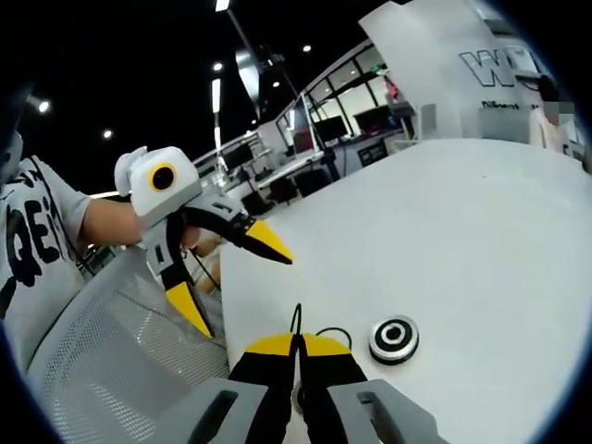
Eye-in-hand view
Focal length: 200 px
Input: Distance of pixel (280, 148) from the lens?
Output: Roughly 3804mm.
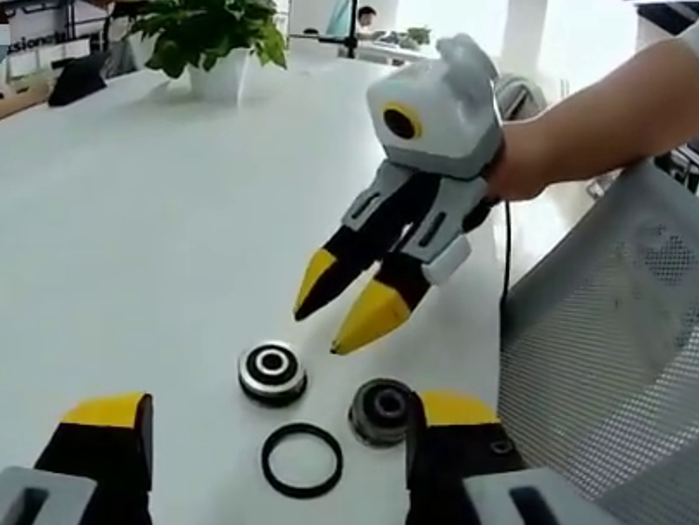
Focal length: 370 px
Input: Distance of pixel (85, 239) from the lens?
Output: Roughly 299mm.
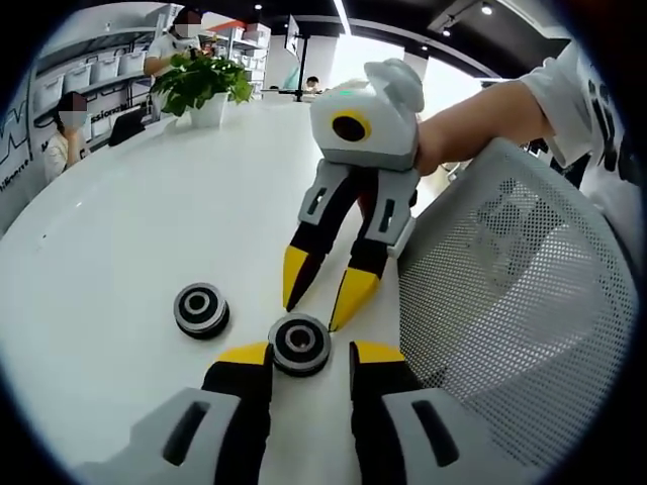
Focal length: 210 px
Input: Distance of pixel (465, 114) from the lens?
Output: Roughly 177mm.
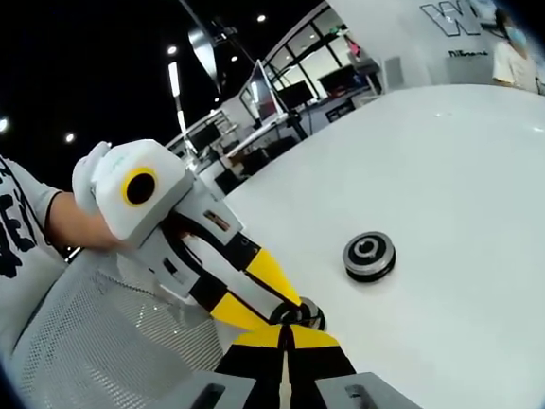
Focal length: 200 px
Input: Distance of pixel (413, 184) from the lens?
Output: Roughly 190mm.
